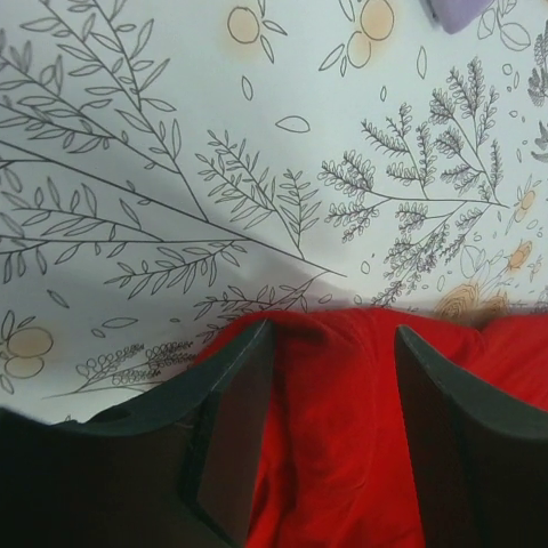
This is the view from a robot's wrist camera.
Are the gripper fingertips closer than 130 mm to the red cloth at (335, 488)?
Yes.
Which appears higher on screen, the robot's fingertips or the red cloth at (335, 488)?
The robot's fingertips.
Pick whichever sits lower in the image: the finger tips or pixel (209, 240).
The finger tips.
